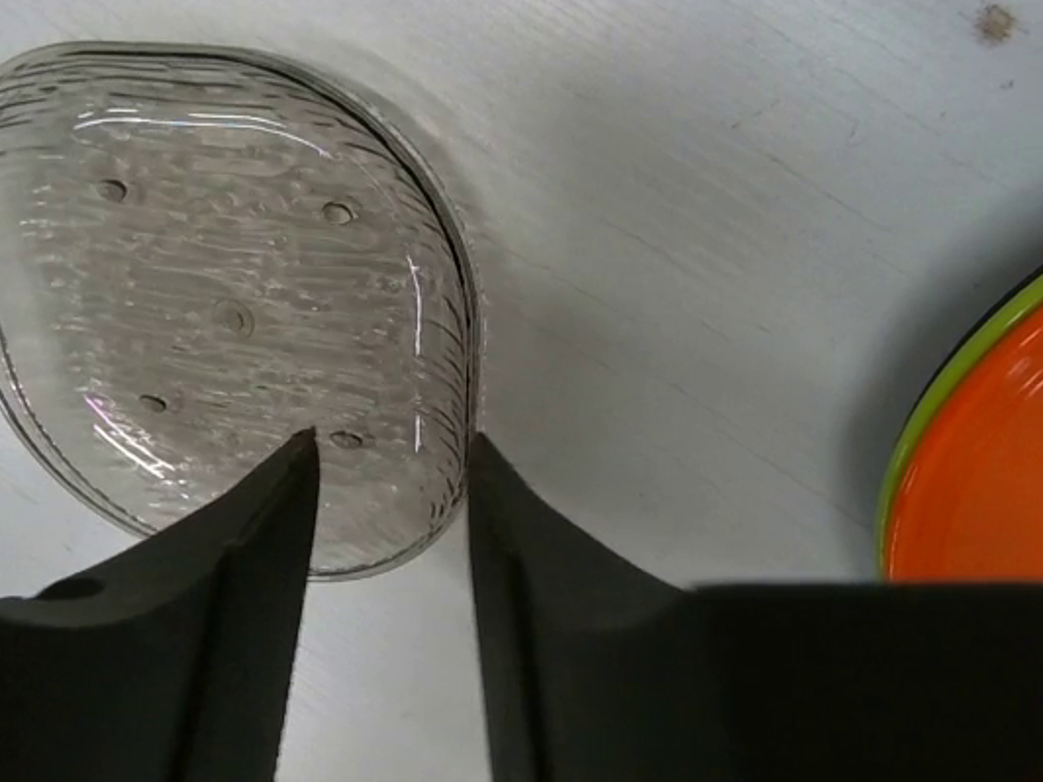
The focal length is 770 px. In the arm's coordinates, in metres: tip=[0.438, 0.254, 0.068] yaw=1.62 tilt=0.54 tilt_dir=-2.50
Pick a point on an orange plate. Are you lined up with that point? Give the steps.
Orange plate: pixel (969, 514)
Spot straight below the gripper: (454, 360)
Gap right in the image ≈ 0.112 m
Gap up in the image ≈ -0.013 m
Image right, in the arm's axes = (cos(yaw), sin(yaw)) = (cos(1.62), sin(1.62)) = (-0.049, 0.999)
Image up, in the arm's axes = (-sin(yaw), cos(yaw)) = (-0.999, -0.049)
Move = gap right × image right + gap up × image up = 0.112 × (-0.049, 0.999) + (-0.013) × (-0.999, -0.049) = (0.007, 0.113) m
Target = tip + move = (0.438, 0.254) + (0.007, 0.113) = (0.445, 0.367) m
Distance to move = √(0.007² + 0.113²) = 0.113 m
Lined up (within 0.02 m)? 0.113 ≥ 0.02, so no
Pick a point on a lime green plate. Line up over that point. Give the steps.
Lime green plate: pixel (979, 347)
Spot straight below the gripper: (454, 360)
Gap right in the image ≈ 0.100 m
Gap up in the image ≈ 0.026 m
Image right, in the arm's axes = (cos(yaw), sin(yaw)) = (cos(1.62), sin(1.62)) = (-0.049, 0.999)
Image up, in the arm's axes = (-sin(yaw), cos(yaw)) = (-0.999, -0.049)
Move = gap right × image right + gap up × image up = 0.100 × (-0.049, 0.999) + 0.026 × (-0.999, -0.049) = (-0.031, 0.099) m
Target = tip + move = (0.438, 0.254) + (-0.031, 0.099) = (0.407, 0.353) m
Distance to move = √((-0.031)² + 0.099²) = 0.104 m
Lined up before the move (within 0.02 m)? 0.104 ≥ 0.02, so no
